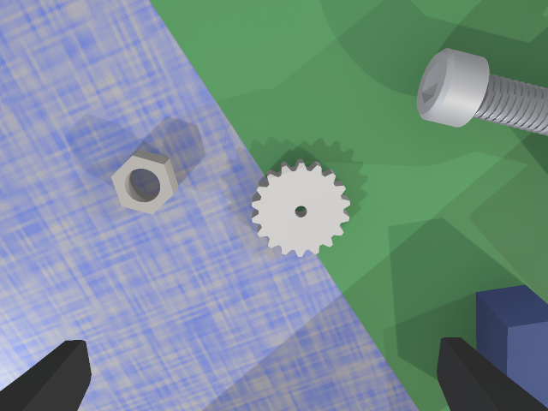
lens-to-nut at x=134, y=193 distance: 21.5 cm
the bolt at x=475, y=94 depth estimate: 18.1 cm
front-most of the block at x=515, y=336, the surface at x=214, y=377: the block at x=515, y=336
the gear at x=293, y=195 distance from viewpoint: 21.6 cm
the surface at x=234, y=266 distance to camera: 23.8 cm
the nut at x=134, y=193 ↔ the block at x=515, y=336 distance: 19.8 cm
the surface at x=446, y=282 camera range: 24.4 cm
